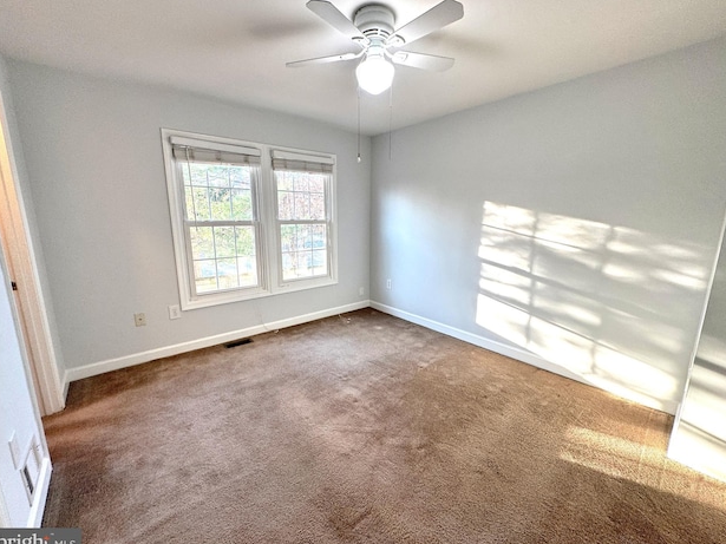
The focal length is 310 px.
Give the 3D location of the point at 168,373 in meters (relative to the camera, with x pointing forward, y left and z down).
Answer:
(2.65, 1.67, 0.87)

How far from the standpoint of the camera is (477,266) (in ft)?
10.3

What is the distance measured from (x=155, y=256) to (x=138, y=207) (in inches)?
17.4

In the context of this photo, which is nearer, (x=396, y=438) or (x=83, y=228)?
(x=396, y=438)

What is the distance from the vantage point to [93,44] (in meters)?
1.93

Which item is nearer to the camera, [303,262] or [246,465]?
[246,465]

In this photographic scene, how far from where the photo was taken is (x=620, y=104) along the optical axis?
7.06 ft

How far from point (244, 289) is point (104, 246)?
1.24m

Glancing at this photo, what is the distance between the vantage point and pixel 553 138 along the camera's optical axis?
2.51 metres

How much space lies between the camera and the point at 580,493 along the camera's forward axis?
1509 mm

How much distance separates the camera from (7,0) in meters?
1.52

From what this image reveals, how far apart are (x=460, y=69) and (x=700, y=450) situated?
9.17 ft

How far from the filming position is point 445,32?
5.86ft

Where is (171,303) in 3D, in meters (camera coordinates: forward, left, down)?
(2.93, 1.81, 0.30)

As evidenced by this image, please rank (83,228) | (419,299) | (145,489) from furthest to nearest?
(419,299) > (83,228) > (145,489)

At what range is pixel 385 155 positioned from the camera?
3.97 meters

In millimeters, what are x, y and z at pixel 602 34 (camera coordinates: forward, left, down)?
(1774, -1397, -1381)

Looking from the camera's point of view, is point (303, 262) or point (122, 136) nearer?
point (122, 136)

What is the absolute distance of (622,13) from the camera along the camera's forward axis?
1586 mm

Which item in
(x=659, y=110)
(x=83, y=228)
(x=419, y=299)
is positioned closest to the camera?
(x=659, y=110)

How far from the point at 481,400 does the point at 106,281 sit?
3172 millimetres

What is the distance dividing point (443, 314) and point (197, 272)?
8.76ft

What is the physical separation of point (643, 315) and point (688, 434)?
31.4 inches
